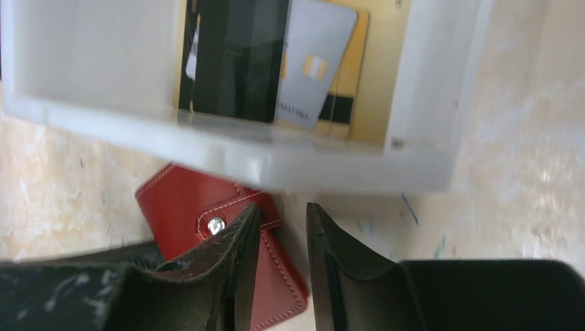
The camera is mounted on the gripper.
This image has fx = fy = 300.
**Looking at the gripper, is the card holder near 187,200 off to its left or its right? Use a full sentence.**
The side of the gripper that the card holder near 187,200 is on is the left.

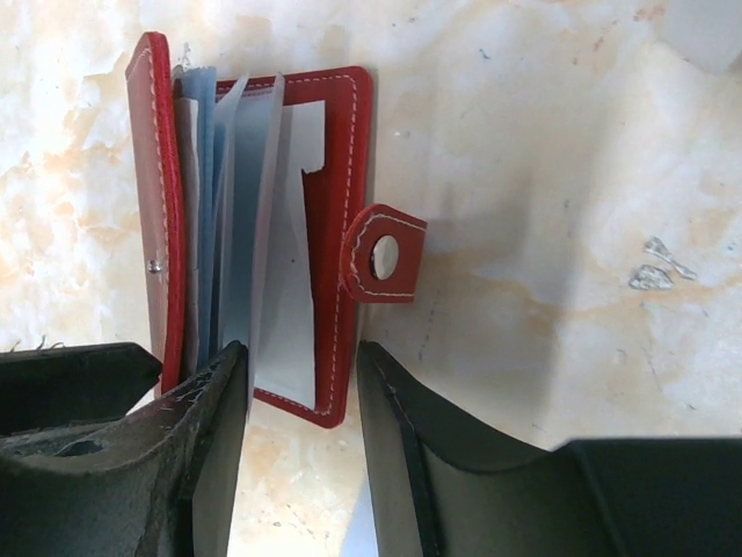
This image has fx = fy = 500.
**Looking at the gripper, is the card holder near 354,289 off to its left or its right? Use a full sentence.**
The side of the gripper that the card holder near 354,289 is on is the right.

